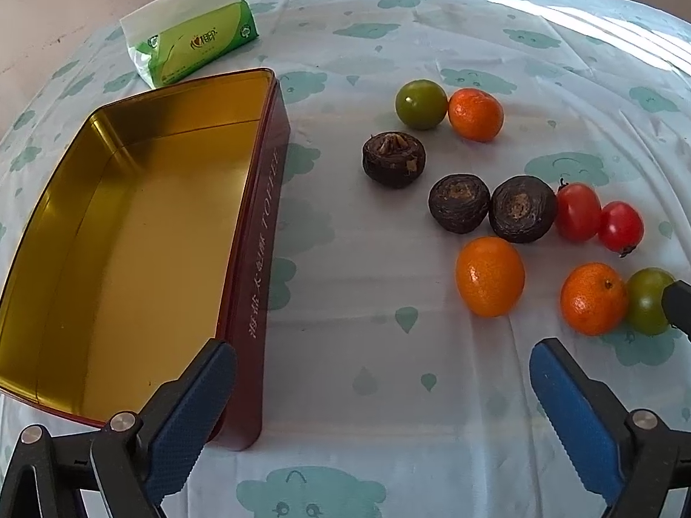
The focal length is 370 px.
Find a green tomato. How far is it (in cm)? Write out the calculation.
Location: (421, 99)
Opposite edges: (395, 104), (447, 104)
Size in pixels = 447 - 395 = 52 px
True size ~ 3.6 cm
Depth = focal length * true size / size in pixels = 370 * 3.6 / 52 = 25.6 cm
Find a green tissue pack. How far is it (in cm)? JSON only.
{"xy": [172, 36], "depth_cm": 29.5}
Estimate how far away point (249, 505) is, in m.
0.133
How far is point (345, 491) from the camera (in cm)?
13.9
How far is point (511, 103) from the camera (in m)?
0.283
